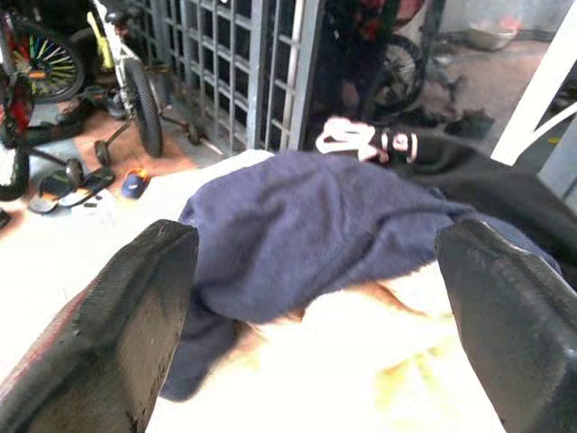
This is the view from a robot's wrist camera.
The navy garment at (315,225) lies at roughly 16cm from the camera.
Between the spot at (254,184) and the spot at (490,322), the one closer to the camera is the spot at (490,322).
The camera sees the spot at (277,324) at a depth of 17cm.
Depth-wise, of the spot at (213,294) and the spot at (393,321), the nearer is the spot at (393,321).
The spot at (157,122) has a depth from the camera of 129cm.
